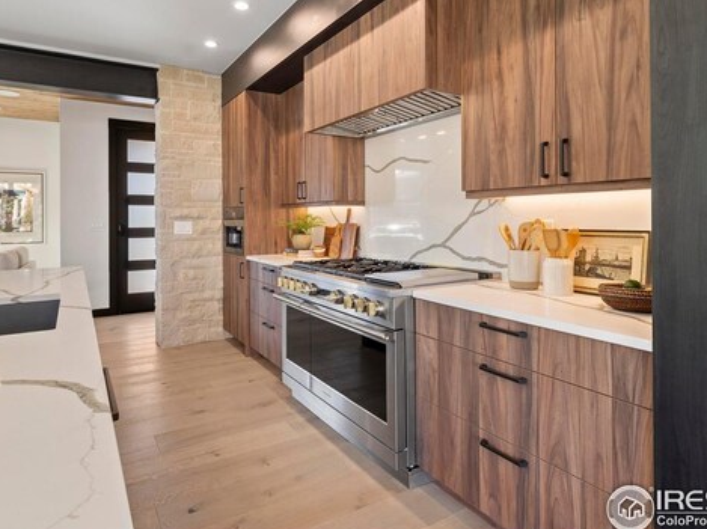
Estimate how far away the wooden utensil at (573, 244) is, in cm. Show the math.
Opposite edges: (573, 228), (572, 257)
Real size ~ 12.4 cm
Size in pixels = sqrt((573 - 572)**2 + (257 - 228)**2) = 29 px
Focal length ~ 430 px
Depth = focal length * real size / size in pixels = 430 * 12.4 / 29 = 183.9 cm
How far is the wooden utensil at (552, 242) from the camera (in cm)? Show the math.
Opposite edges: (552, 228), (552, 257)
Real size ~ 13.0 cm
Size in pixels = 257 - 228 = 29 px
Depth = focal length * real size / size in pixels = 430 * 13.0 / 29 = 192.8 cm
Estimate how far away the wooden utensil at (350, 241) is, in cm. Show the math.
Opposite edges: (351, 222), (347, 259)
Real size ~ 29.1 cm
Size in pixels = sqrt((351 - 347)**2 + (259 - 222)**2) = 37 px
Depth = focal length * real size / size in pixels = 430 * 29.1 / 37 = 338.2 cm
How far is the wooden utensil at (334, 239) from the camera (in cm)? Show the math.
Opposite edges: (338, 223), (332, 258)
Real size ~ 28.5 cm
Size in pixels = sqrt((338 - 332)**2 + (258 - 223)**2) = 36 px
Depth = focal length * real size / size in pixels = 430 * 28.5 / 36 = 340.4 cm
